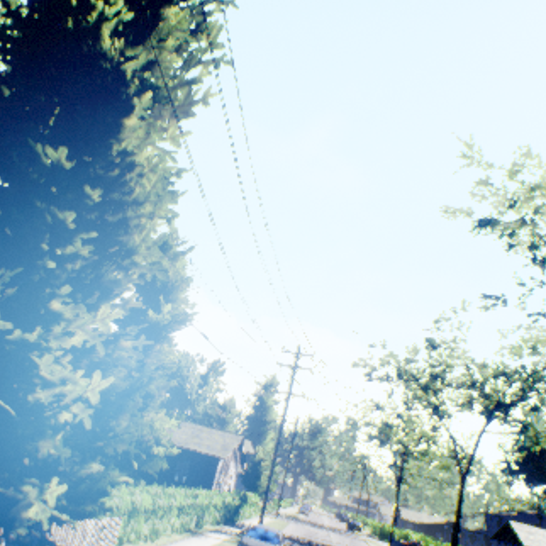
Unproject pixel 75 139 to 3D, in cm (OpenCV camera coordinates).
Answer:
(-431, -285, 1141)

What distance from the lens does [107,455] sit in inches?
425

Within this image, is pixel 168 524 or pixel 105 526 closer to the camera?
pixel 105 526

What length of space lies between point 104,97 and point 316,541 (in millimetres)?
44255

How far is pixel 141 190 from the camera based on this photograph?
11.3m

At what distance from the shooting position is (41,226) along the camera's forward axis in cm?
960

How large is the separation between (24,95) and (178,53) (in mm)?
4991

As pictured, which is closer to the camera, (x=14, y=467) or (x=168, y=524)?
(x=14, y=467)

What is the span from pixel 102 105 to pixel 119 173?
6.11 feet

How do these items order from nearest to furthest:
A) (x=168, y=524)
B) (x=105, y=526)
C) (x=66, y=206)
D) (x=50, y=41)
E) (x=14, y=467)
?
(x=14, y=467)
(x=66, y=206)
(x=50, y=41)
(x=105, y=526)
(x=168, y=524)

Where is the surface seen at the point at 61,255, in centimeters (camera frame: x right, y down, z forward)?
(-405, -34, 983)

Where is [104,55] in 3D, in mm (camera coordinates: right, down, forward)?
(-3422, -4286, 10763)

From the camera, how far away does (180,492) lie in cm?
2563

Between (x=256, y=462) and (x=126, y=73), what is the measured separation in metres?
48.9

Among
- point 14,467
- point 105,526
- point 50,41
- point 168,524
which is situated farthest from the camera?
point 168,524

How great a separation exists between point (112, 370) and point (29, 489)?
8.78ft

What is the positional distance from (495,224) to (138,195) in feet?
63.8

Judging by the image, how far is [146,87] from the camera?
11.9 metres

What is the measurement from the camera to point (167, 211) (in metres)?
12.3

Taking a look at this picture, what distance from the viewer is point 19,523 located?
7.71 metres

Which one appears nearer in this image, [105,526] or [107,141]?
[107,141]

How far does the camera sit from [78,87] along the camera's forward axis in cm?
1081

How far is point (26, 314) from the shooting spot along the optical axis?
941 cm
